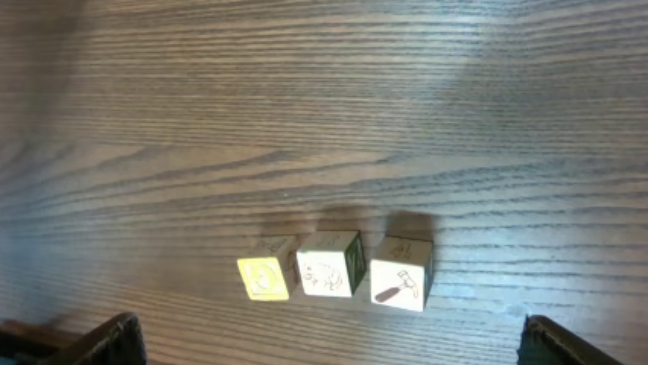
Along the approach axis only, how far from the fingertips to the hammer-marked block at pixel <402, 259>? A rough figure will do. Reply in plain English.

Estimated 155 millimeters.

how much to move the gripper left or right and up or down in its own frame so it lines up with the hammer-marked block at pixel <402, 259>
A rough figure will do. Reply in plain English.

Go 40 millimeters to the right and 92 millimeters down.

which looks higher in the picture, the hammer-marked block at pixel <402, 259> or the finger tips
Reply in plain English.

The hammer-marked block at pixel <402, 259> is higher in the picture.

